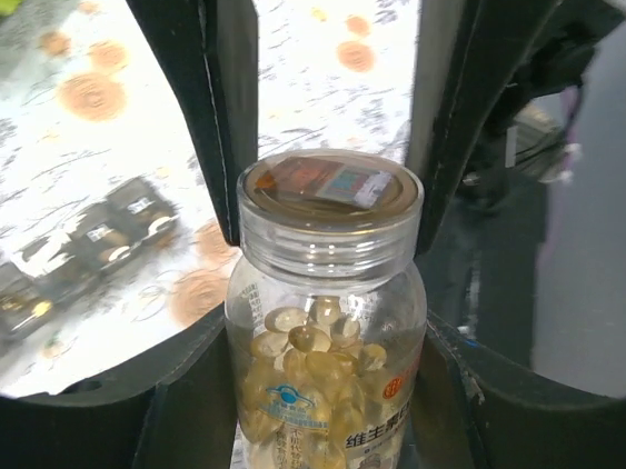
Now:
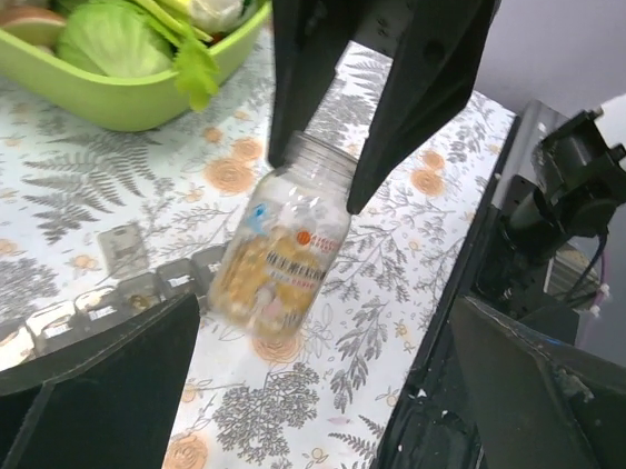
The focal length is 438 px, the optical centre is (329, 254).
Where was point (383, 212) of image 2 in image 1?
[307, 108]
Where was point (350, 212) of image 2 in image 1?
moved
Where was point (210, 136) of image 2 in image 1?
[53, 45]
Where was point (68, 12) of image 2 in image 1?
out of view
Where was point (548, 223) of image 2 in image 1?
[508, 84]
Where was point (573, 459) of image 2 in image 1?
on the gripper
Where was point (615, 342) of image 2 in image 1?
[589, 208]
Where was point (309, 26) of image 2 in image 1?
moved
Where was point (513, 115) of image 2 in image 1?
out of view
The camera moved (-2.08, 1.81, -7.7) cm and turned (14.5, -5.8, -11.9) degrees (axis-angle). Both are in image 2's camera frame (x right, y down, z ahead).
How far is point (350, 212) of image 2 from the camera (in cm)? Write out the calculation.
In image 1: it moved, so can't triangulate
Estimated depth ~ 19.9 cm
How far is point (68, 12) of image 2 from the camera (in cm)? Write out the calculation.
In image 1: out of view, so can't triangulate
Estimated depth ~ 40.7 cm
